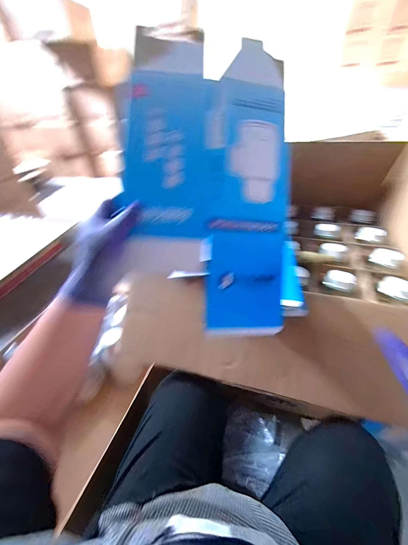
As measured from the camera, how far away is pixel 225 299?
1.222 ft

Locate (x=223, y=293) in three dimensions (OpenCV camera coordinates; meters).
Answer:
(0.032, 0.033, 0.371)

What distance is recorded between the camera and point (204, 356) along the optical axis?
53.9 cm

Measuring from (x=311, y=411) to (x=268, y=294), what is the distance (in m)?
0.645

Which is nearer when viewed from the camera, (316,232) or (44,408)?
(44,408)

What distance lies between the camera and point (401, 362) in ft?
0.699

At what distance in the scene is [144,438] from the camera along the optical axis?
0.482m

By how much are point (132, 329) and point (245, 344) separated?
0.919 ft

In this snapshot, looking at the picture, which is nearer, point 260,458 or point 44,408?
point 44,408

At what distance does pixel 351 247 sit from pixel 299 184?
0.264 meters

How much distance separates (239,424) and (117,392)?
0.500 meters

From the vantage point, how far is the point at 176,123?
1.159 ft

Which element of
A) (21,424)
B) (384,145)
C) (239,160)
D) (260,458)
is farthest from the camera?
(260,458)

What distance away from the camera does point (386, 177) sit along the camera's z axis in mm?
662

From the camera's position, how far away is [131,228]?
345 mm

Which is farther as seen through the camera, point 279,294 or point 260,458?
point 260,458

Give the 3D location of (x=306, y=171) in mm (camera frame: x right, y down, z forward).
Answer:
(321, -316, 718)

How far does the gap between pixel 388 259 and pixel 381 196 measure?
9.90 inches

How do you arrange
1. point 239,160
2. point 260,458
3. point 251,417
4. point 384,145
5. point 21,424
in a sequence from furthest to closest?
point 251,417, point 260,458, point 384,145, point 239,160, point 21,424

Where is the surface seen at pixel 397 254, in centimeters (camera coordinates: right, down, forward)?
(45.7, -4.2, 54.4)

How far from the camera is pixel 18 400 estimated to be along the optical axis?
27.9 cm

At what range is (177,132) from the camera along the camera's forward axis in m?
0.354

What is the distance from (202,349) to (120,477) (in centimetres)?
28.3
